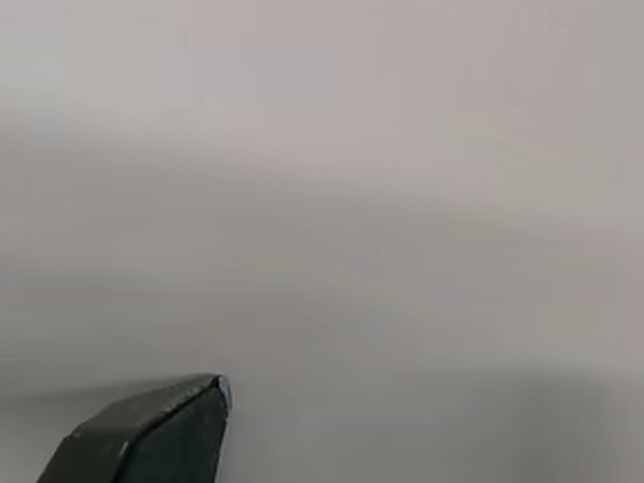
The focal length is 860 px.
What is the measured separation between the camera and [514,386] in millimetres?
114

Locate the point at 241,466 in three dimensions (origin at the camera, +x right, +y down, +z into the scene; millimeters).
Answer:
(-9, 27, 101)

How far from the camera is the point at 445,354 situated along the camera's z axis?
11.2 cm

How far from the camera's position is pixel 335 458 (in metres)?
0.105

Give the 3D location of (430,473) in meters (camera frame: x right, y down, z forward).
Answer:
(0.014, 0.030, 0.107)

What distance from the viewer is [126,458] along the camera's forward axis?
74 millimetres

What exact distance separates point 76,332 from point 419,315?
4.2cm

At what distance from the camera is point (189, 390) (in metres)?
0.098

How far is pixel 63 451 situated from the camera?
2.98 inches

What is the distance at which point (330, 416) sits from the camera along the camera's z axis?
0.349ft

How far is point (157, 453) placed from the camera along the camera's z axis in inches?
3.13

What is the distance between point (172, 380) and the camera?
102 millimetres

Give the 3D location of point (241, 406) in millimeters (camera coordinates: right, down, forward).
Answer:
(-10, 20, 104)
